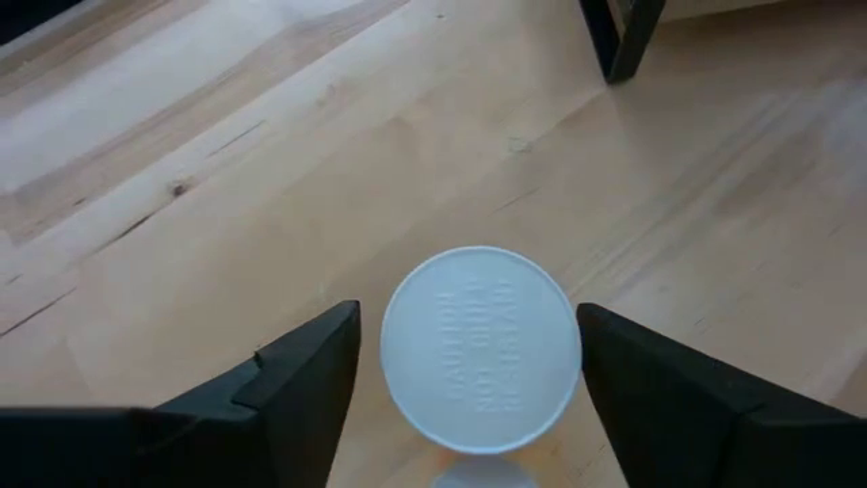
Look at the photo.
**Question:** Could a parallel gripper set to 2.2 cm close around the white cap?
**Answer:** nope

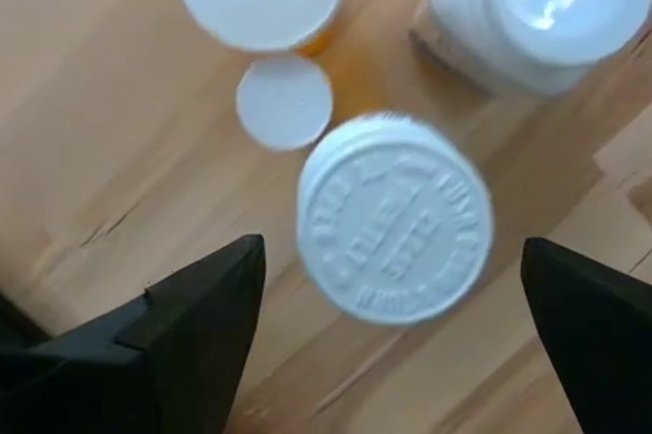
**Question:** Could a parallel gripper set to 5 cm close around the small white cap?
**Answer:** yep

